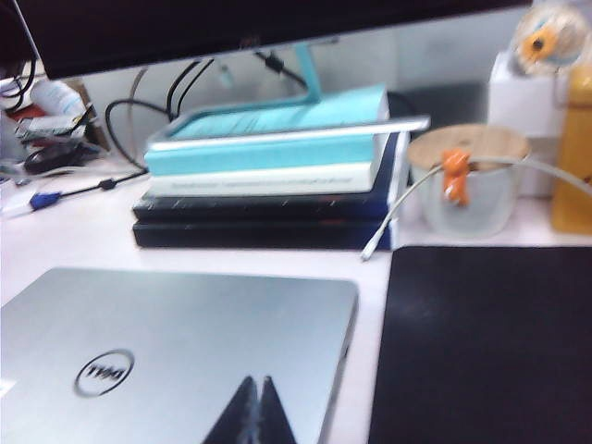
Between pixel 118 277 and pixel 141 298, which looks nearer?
pixel 141 298

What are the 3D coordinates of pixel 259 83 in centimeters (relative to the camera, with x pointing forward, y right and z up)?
(57.8, -5.7, 18.8)

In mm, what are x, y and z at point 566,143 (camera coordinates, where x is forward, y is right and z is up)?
(349, 219, 64)

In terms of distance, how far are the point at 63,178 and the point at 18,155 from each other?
0.15 metres

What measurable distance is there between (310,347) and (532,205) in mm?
282

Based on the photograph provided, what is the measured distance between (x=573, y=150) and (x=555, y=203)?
0.05 m

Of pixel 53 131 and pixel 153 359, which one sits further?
pixel 53 131

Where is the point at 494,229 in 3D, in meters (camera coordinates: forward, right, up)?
(0.394, 0.180, -0.009)

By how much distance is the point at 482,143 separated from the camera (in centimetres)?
38.0

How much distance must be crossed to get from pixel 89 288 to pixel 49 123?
1.921 ft

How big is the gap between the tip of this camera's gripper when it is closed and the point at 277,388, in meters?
0.18

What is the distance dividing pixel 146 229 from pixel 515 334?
1.224 feet

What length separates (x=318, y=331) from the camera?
0.30m

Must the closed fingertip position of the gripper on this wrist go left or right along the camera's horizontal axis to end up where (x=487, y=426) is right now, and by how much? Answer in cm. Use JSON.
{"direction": "right", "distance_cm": 11.3}

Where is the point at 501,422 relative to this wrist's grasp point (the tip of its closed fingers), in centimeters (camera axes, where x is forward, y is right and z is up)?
(14.2, 12.2, -7.6)

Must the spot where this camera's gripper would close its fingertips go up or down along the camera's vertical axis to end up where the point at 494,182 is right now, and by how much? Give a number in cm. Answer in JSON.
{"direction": "up", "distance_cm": 6.9}

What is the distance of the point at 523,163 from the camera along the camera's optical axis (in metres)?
0.35

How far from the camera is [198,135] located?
491 mm

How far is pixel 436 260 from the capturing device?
372mm

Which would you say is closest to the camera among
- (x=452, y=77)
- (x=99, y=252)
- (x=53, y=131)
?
(x=99, y=252)

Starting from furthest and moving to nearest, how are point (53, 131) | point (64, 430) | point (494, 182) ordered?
point (53, 131), point (494, 182), point (64, 430)

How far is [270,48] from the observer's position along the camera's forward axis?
1.433 ft

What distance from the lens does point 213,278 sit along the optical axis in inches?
14.89

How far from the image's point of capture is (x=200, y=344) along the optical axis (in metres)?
0.31

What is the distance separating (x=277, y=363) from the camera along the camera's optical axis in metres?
0.28

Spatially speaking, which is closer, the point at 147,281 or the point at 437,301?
the point at 437,301

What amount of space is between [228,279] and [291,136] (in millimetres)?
159
